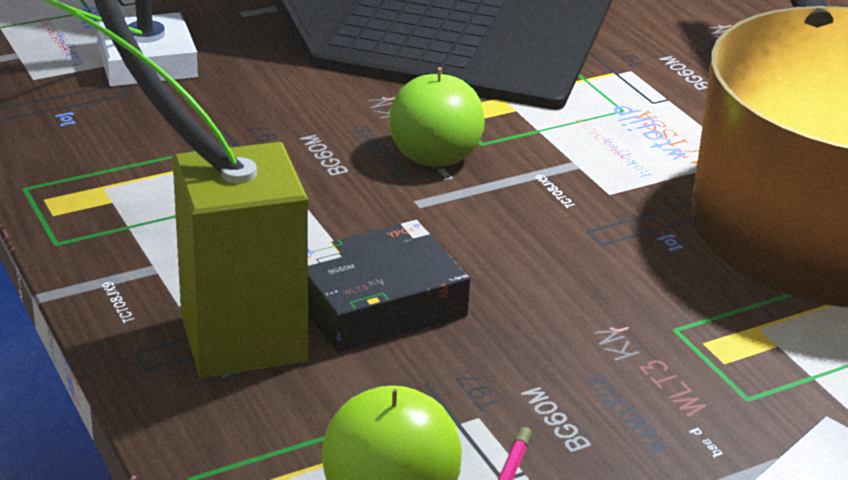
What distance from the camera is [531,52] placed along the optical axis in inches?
48.53

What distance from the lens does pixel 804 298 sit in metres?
0.992

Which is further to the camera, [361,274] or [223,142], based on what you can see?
[361,274]

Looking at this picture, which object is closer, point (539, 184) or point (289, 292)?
point (289, 292)

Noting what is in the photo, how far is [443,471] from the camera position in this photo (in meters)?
0.782

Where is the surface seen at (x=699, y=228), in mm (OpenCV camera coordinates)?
(185, -8, 1049)

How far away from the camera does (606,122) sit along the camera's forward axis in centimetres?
117.0

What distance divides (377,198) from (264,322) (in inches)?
7.96

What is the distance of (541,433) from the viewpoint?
87.6 cm

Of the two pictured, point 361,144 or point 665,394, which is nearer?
point 665,394

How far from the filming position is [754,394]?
0.913m

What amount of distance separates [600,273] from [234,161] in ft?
0.884

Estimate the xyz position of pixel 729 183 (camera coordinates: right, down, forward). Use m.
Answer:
(0.194, -0.036, 0.997)

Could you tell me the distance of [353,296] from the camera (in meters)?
0.925

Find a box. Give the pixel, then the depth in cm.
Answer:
(383, 285), 93.6 cm

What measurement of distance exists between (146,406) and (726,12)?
0.679 m

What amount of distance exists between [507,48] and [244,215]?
444 mm

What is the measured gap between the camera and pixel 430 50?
1228 mm
